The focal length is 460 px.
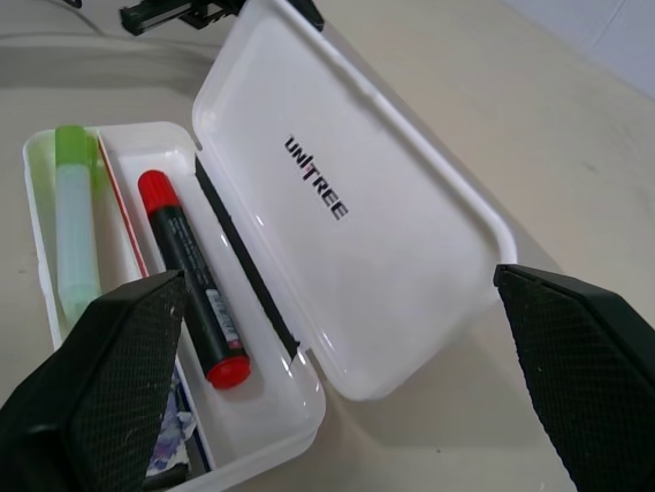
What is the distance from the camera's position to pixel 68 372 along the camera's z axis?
0.06 m

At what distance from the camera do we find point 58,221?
19.6 centimetres

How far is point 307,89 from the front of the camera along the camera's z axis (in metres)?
0.20

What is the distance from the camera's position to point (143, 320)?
75mm

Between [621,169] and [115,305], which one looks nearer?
[115,305]

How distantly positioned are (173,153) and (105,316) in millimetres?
221

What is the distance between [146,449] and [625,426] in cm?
7.3

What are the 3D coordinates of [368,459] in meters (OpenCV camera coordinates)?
(0.016, 0.082, 0.174)

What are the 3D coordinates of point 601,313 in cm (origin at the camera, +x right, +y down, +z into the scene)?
(4.3, 1.1, 7.2)

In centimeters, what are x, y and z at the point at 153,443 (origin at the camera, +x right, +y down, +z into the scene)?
(-3.0, 3.4, 7.7)

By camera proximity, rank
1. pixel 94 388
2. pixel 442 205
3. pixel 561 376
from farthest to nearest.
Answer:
pixel 442 205, pixel 561 376, pixel 94 388

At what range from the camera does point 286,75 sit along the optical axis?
205 millimetres

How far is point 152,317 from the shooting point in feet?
0.26

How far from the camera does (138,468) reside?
0.07 metres

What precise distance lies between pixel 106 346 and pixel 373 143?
0.13 meters

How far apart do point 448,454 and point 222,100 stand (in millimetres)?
198

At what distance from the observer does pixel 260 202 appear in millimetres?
219

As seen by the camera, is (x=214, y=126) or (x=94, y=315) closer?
(x=94, y=315)

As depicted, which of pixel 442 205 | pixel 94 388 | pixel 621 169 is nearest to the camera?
pixel 94 388

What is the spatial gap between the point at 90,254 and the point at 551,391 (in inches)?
7.13

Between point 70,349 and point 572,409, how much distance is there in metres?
0.08

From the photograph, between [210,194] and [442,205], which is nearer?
[442,205]

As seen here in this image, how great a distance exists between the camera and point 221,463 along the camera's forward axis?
16.2 centimetres
